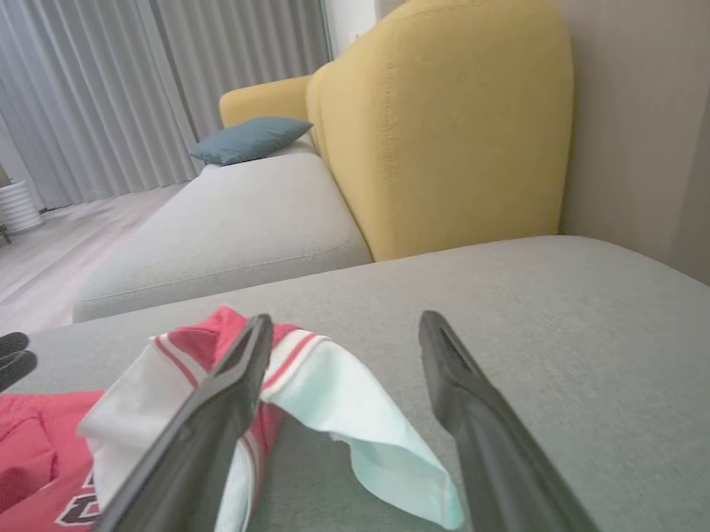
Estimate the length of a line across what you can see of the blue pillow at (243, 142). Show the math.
Physical span ≈ 54.6 cm
Endpoints: (199, 158), (305, 121)
Span in pixels = √((305 − 199)² + (158 − 121)²) = 112 px
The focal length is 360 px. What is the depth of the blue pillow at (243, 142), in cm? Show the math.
Distance = focal length × physical span ÷ span in pixels = 360 × 54.6 ÷ 112 = 175.5 cm
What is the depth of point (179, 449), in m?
0.07
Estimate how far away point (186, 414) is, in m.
0.07
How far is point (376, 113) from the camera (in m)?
0.53
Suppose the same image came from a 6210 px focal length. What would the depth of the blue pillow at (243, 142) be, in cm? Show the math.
Distance = focal length × physical span ÷ span in pixels = 6210 × 54.6 ÷ 112 = 3027.4 cm
